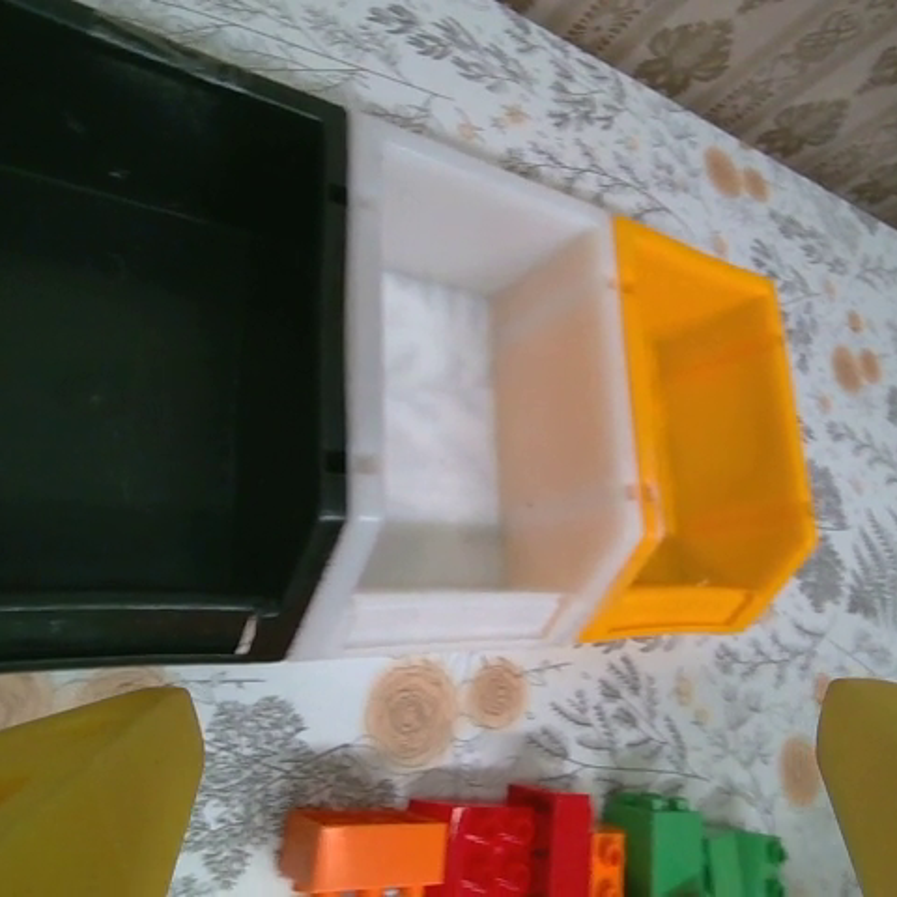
(1) If the picture were gradually cropped from its right side, which of the red block seen at (561, 849) or the orange brick seen at (333, 849) would survive longer?
Solution: the orange brick
(2) Of the left or right border of the picture, which does the yellow bin seen at (727, 514) sit nearer to?
Solution: right
(3) From the camera's view, would pushing the red block seen at (561, 849) on its right side make it slide toward the orange brick seen at (333, 849)?
Solution: yes
